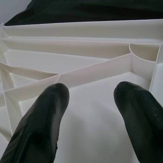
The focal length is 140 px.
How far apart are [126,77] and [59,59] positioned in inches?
4.53

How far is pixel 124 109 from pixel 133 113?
0.01 metres

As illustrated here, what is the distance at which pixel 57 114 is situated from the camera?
7.7 centimetres

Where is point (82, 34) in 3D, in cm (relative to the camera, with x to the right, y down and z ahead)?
(0.2, -8.5, 24.9)

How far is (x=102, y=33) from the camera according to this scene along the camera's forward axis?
0.23m

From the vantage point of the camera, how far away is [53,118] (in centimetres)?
6.6

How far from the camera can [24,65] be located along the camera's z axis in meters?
0.26

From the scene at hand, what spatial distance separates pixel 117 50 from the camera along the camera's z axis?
188 mm

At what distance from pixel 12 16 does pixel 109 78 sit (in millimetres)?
399

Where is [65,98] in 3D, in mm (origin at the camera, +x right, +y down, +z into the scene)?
(-11, 12, 94)

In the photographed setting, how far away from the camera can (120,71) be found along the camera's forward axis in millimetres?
178

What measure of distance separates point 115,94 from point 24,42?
0.25m

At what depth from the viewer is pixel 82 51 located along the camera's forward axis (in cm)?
21.8

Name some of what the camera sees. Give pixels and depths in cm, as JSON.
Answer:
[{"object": "ribs", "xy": [92, 69], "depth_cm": 18.3}]

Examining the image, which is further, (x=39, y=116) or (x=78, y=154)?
(x=78, y=154)

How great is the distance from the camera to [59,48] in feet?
0.79

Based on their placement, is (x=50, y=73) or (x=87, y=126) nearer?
(x=87, y=126)

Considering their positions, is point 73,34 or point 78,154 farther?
point 73,34
